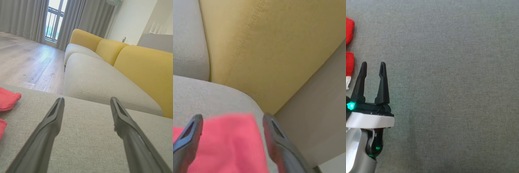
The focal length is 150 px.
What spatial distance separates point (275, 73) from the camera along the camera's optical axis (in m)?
0.48

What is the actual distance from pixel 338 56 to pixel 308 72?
0.09 m

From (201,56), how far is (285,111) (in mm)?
376

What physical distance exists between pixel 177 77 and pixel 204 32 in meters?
0.38

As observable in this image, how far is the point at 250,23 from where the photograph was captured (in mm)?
373

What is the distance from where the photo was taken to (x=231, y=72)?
0.44 metres

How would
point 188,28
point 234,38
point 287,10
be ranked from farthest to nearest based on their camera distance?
point 188,28 → point 234,38 → point 287,10

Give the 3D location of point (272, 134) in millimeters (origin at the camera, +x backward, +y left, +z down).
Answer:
(-86, -7, 28)

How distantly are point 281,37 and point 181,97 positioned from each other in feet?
0.92

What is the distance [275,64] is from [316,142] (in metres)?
0.29

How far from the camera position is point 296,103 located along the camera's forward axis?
0.58 meters

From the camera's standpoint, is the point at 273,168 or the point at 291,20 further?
the point at 291,20

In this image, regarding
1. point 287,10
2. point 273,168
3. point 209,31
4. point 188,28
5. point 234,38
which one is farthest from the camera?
point 209,31

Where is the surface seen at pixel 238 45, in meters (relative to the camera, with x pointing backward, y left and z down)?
(-0.404, 0.055, -0.105)

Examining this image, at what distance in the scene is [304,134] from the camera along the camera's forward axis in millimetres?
547

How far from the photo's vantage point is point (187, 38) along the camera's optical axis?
0.45 m

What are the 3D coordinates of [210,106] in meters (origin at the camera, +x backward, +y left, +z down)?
(-0.266, 0.092, 0.037)

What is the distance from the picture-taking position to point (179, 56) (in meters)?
0.40

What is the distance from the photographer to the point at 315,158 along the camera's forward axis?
55.0 centimetres

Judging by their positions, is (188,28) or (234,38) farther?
(188,28)

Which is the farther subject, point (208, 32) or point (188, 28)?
point (208, 32)

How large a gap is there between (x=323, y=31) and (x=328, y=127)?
278 mm

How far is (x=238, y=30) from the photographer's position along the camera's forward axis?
1.299 ft
